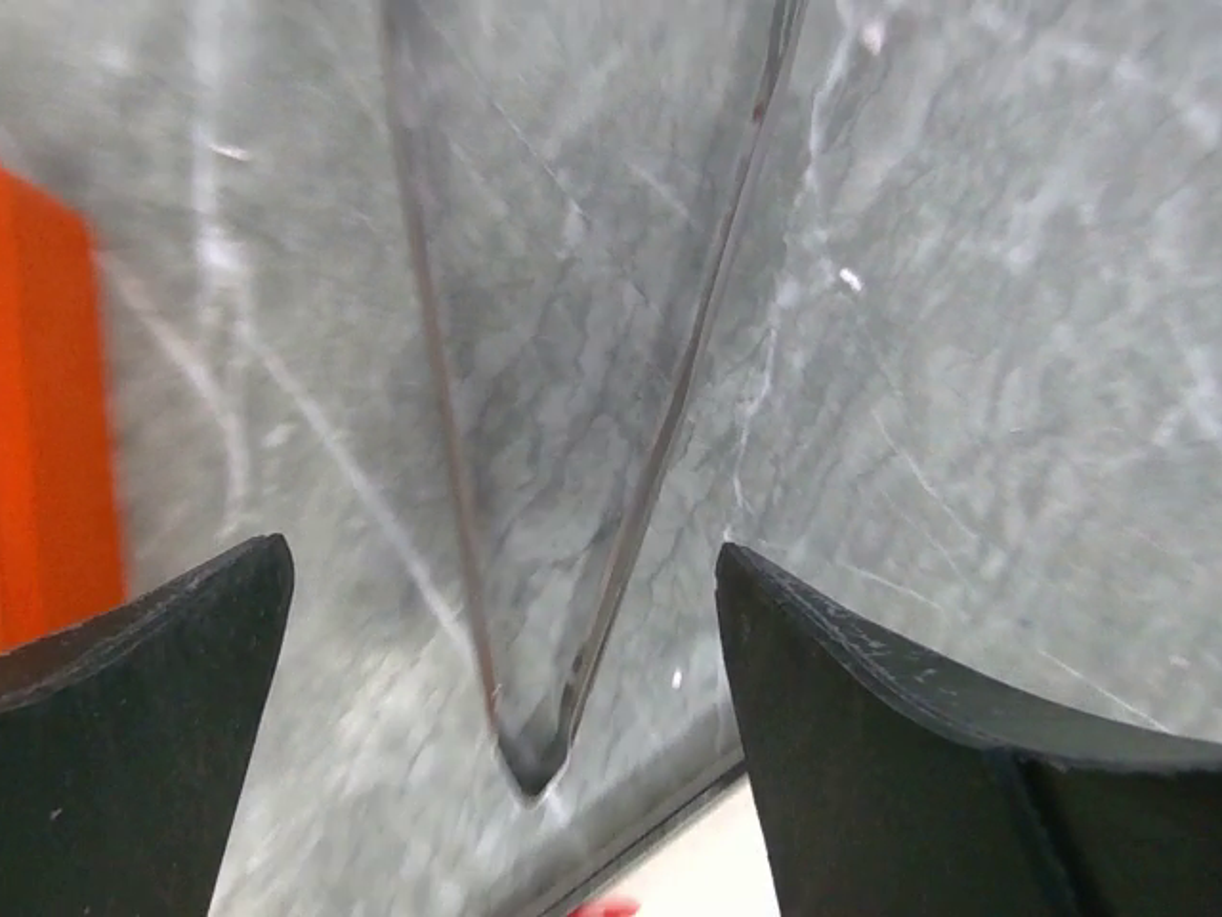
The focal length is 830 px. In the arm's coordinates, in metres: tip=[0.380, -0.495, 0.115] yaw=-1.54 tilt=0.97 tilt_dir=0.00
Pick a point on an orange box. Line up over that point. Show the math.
Orange box: at (4, 239)
Where the gripper would land: (502, 548)
Offset right in the picture ≈ -0.121 m
Offset up in the picture ≈ 0.074 m
Picture right, in the arm's axes = (cos(yaw), sin(yaw)) = (cos(-1.54), sin(-1.54)) = (0.031, -1.000)
Picture up, in the arm's axes = (-sin(yaw), cos(yaw)) = (1.000, 0.031)
Move = offset right × picture right + offset up × picture up = -0.121 × (0.031, -1.000) + 0.074 × (1.000, 0.031) = (0.070, 0.123) m
New position = tip + move = (0.380, -0.495) + (0.070, 0.123) = (0.450, -0.372) m
Distance to move = √(0.070² + 0.123²) = 0.142 m
Already lined up (within 0.02 m)? 0.142 ≥ 0.02, so no
